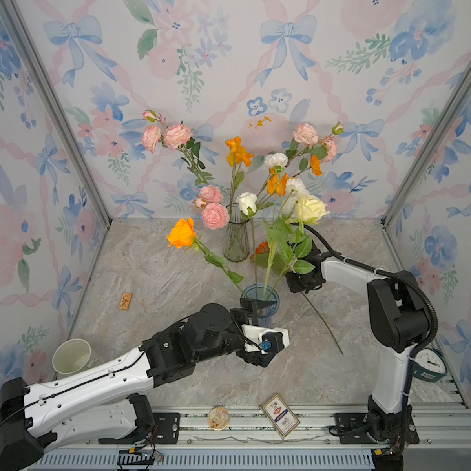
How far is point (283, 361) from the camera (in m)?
0.875
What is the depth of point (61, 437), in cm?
48.7
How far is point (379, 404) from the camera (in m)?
0.655
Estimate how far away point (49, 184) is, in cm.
88.9
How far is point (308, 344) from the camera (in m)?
0.906
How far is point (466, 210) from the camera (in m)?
0.858
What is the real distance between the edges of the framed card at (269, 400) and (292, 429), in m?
0.086
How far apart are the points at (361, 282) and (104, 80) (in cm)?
87.8
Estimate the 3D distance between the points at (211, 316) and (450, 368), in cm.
86.0
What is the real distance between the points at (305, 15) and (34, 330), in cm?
109.6
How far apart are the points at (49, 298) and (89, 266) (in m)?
0.276
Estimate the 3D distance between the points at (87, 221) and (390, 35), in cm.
113.4
